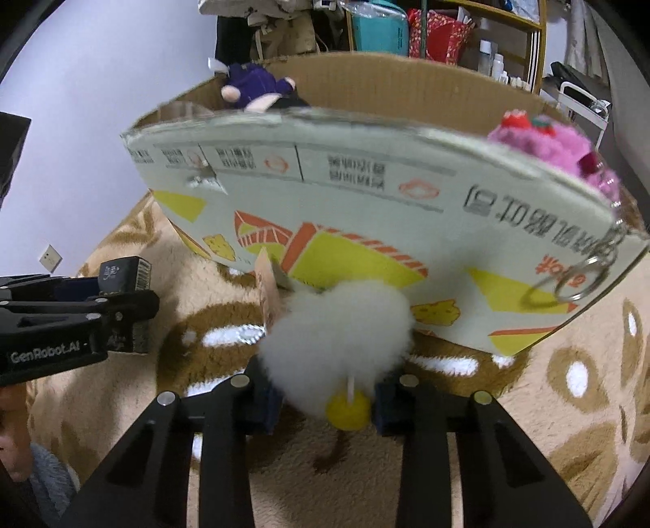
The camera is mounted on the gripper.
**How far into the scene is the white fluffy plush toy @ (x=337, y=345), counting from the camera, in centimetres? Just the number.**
8.0

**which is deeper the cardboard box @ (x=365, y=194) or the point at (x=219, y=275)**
point at (x=219, y=275)

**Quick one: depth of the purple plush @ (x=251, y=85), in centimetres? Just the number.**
15.1

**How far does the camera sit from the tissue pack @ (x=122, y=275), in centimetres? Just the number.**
13.4

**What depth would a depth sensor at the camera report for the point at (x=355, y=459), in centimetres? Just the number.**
10.4

